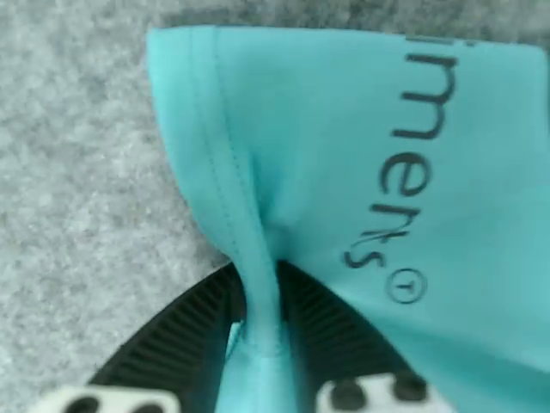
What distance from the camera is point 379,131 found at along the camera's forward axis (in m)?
0.103

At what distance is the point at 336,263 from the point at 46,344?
0.325 feet

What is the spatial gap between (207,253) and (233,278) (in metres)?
0.012

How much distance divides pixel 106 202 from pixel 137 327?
4.4 centimetres

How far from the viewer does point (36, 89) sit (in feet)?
0.327

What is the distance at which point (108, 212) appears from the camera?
11.3 cm

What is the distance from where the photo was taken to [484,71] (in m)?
0.098

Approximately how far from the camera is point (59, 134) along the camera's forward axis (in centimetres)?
10.4

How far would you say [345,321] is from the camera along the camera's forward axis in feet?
0.324

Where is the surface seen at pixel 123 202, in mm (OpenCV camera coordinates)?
(-43, -2, 112)

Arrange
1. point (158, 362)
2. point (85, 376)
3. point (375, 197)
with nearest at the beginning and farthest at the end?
1. point (158, 362)
2. point (375, 197)
3. point (85, 376)

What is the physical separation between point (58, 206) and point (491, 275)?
5.06 inches

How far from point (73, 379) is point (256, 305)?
0.243 ft

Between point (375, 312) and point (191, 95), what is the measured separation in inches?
3.31

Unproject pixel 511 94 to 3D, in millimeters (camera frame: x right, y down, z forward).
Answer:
(61, -29, 100)

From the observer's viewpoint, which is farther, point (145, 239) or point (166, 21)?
point (145, 239)

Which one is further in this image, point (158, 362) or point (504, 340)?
point (504, 340)

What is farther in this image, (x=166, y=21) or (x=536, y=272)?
(x=536, y=272)

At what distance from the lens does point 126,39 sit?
96mm

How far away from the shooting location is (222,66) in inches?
3.72

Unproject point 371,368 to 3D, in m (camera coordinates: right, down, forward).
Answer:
(0.021, 0.034, 0.083)

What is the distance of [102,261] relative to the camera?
11.8cm

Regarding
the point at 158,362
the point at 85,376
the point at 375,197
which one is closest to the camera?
the point at 158,362
